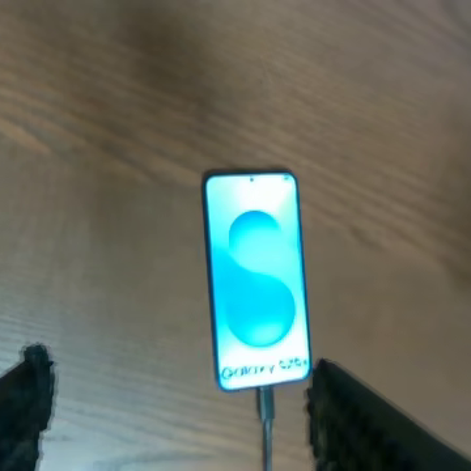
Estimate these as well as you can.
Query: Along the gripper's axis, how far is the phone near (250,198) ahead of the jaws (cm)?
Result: 22.7
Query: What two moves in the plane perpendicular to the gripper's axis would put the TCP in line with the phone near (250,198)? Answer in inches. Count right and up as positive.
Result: (2.1, -1.7)
